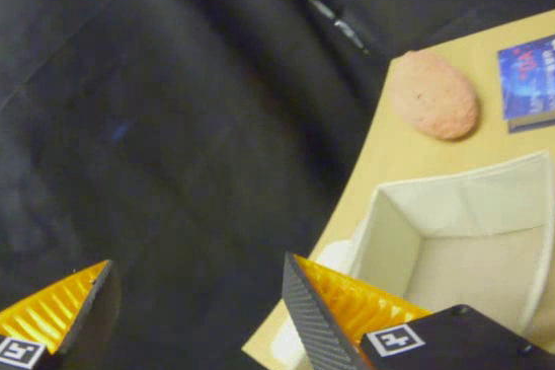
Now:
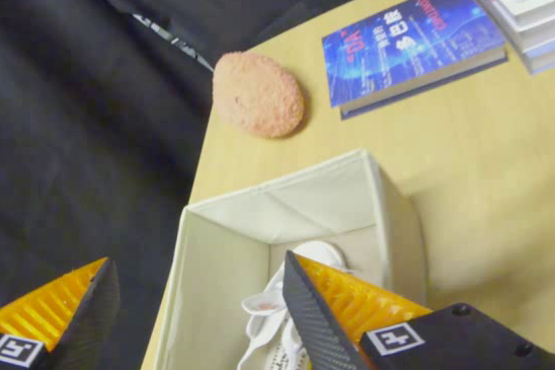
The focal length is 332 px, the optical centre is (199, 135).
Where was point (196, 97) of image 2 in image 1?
[363, 89]
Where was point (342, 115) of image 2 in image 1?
[510, 128]
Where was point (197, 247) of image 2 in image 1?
[378, 226]
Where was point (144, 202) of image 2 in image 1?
[299, 181]
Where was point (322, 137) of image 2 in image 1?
[487, 146]
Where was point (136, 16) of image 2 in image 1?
[312, 2]
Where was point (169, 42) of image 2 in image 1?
[341, 30]
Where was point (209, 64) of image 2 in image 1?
[377, 57]
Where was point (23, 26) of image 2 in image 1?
out of view
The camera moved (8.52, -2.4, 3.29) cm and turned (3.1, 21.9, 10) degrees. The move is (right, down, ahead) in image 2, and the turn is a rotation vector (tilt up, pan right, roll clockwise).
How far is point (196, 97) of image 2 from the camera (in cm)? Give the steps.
Match in image 1: (363, 89)
Lens distortion: too large to triangulate
Depth by eye ≈ 91.1 cm
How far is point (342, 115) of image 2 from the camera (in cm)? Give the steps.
Match in image 1: (510, 128)
Lens distortion: too large to triangulate
Depth by eye ≈ 45.3 cm
